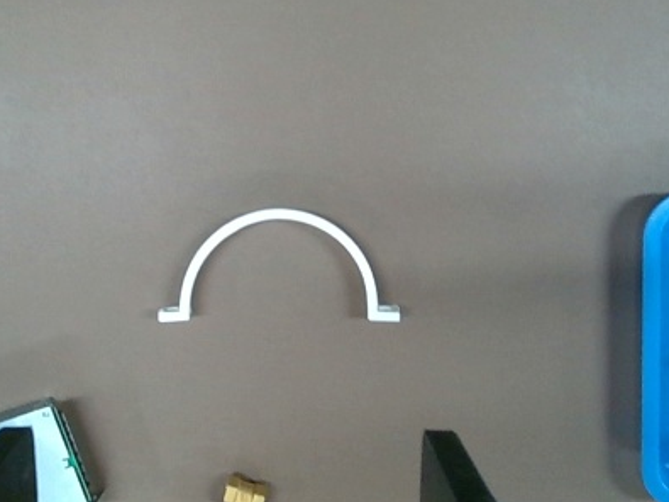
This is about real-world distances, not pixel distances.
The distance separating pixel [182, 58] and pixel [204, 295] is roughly 20.0 centimeters.
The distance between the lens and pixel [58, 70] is 52.0 centimeters.
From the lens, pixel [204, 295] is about 55.6 centimeters away.
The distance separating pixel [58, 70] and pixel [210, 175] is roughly 15.5 centimeters.
